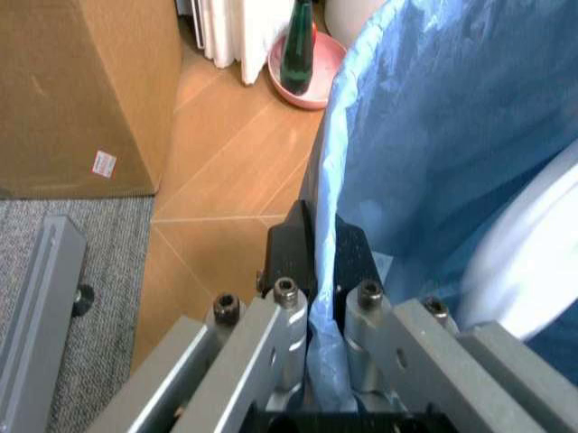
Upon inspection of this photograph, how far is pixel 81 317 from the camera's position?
1.536 feet

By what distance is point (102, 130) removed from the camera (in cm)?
44.3

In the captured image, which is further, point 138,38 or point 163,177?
point 163,177

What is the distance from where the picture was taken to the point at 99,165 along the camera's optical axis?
19.30 inches

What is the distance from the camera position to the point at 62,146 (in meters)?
0.46

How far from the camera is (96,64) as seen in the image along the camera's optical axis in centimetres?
37.4

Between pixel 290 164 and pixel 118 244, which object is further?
pixel 290 164

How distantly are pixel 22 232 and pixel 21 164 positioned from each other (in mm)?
100

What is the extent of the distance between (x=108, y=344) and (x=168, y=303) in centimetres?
9.7

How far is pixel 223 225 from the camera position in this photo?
0.55 m

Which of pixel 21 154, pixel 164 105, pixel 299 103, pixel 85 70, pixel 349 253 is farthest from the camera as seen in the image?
pixel 299 103

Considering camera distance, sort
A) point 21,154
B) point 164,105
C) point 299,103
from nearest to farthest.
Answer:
point 21,154 → point 164,105 → point 299,103

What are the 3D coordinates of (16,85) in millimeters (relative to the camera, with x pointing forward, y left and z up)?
(380, 350, 129)

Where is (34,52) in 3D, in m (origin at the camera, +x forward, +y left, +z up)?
(0.356, 0.306, 0.151)

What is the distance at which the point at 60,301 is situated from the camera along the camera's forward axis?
408 mm

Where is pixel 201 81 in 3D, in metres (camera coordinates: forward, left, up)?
(0.698, 0.200, 0.244)

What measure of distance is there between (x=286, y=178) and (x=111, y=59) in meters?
0.34

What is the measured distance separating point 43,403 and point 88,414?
60mm

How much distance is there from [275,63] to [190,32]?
0.797ft

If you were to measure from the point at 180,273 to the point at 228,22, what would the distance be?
1.409ft

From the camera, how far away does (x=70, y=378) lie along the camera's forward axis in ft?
1.42

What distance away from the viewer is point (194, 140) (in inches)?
24.71

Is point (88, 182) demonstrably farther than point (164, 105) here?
No
